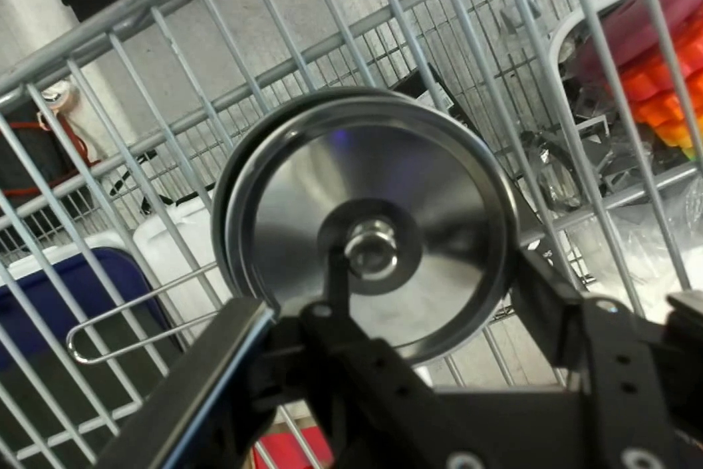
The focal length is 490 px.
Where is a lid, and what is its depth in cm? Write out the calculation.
Pixel: (372, 178)
Opposite edges: (243, 166), (511, 269)
Apparent size = sqrt((511 - 243)**2 + (269 - 166)**2) = 287 px
Real size ~ 10.0 cm
Depth = focal length * real size / apparent size = 490 * 10.0 / 287 = 17.1 cm
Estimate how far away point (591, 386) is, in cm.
9.2
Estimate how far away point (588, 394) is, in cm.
9.5
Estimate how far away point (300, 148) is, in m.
0.166
